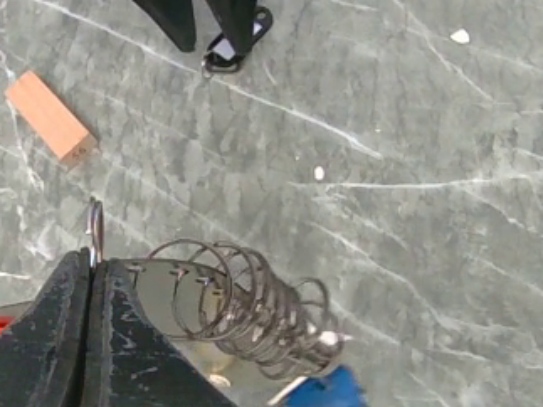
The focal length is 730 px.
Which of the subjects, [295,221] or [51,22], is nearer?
[295,221]

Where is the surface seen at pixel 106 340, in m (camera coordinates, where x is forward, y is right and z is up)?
(0.096, -0.022, -0.018)

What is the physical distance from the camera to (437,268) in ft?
1.213

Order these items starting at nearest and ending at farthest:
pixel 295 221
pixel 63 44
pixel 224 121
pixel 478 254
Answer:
1. pixel 478 254
2. pixel 295 221
3. pixel 224 121
4. pixel 63 44

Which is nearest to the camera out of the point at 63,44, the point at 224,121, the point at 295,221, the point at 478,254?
the point at 478,254

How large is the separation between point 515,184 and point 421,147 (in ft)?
0.157

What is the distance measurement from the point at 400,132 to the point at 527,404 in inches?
5.68

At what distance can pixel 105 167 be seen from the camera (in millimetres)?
432

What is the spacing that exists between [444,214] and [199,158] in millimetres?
135

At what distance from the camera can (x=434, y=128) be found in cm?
39.8

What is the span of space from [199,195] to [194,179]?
0.011 m

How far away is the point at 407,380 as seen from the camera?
0.352 m

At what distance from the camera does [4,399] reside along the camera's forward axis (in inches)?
2.93

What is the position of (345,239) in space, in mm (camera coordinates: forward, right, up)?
(384, 35, -18)

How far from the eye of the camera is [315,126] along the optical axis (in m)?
0.413

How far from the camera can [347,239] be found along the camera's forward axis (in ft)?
1.259

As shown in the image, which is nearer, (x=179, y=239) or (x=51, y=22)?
(x=179, y=239)

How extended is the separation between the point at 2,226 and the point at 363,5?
25.4cm

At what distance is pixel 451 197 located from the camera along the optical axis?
15.04 inches

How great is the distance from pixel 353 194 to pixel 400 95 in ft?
0.203

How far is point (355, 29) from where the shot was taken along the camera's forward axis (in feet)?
1.416

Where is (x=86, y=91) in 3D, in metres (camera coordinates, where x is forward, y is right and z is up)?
(0.458, -0.120, 0.073)

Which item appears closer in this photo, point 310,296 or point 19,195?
point 310,296
